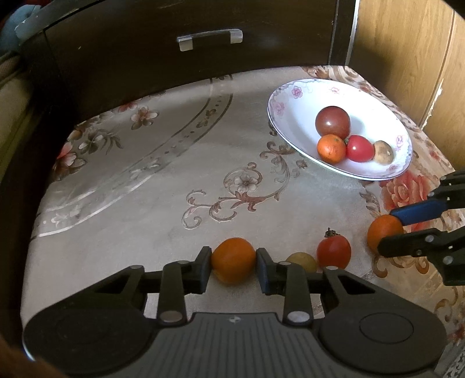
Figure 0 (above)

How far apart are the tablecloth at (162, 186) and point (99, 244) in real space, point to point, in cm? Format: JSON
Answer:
{"answer_cm": 8.6}
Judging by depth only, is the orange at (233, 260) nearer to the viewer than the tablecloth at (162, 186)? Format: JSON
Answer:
{"answer": true}
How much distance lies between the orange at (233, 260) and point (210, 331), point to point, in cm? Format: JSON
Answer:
{"answer_cm": 9.1}
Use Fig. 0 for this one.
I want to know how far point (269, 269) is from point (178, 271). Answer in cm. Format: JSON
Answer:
{"answer_cm": 5.0}
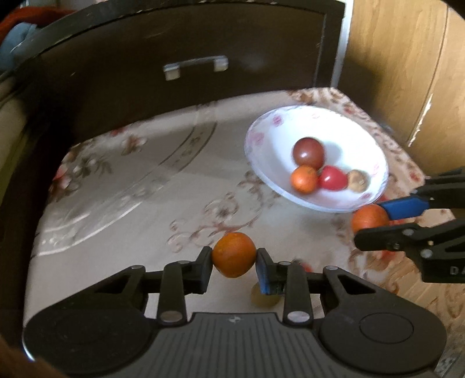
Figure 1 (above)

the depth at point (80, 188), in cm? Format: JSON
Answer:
{"answer_cm": 24.6}
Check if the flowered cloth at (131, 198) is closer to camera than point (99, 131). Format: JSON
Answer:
{"answer": true}
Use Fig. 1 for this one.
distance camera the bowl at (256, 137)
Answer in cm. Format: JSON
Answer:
{"answer_cm": 26.3}
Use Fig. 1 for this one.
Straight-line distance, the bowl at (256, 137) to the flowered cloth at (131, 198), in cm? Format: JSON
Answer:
{"answer_cm": 17.1}
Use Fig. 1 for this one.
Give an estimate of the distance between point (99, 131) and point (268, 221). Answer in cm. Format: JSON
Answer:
{"answer_cm": 29.8}
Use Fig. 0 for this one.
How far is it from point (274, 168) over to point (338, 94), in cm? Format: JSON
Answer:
{"answer_cm": 16.7}
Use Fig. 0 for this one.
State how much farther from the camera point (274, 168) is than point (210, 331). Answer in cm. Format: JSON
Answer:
{"answer_cm": 16.8}
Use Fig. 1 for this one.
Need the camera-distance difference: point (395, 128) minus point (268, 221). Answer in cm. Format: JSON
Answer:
{"answer_cm": 38.9}
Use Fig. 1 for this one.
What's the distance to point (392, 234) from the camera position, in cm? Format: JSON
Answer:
{"answer_cm": 11.9}
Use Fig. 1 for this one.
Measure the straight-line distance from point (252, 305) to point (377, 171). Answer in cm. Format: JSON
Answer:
{"answer_cm": 21.8}
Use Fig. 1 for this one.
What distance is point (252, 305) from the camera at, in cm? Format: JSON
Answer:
{"answer_cm": 17.4}
